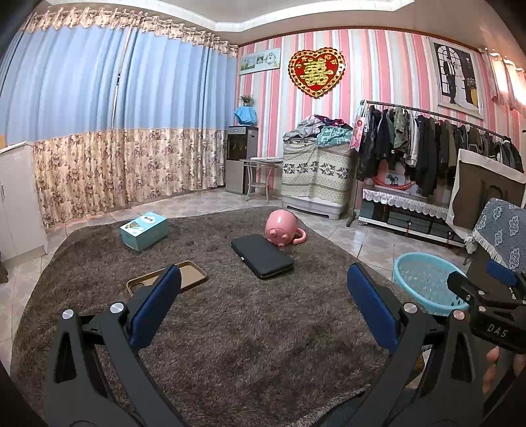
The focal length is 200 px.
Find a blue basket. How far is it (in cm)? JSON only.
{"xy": [420, 273], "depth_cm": 43.5}
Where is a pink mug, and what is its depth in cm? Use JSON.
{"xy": [282, 229], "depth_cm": 46.5}
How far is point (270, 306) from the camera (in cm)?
29.0
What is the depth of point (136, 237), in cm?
38.1
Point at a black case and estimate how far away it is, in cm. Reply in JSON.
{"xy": [263, 258], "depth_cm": 39.8}
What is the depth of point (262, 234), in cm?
52.6
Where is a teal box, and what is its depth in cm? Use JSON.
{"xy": [145, 230], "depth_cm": 40.7}
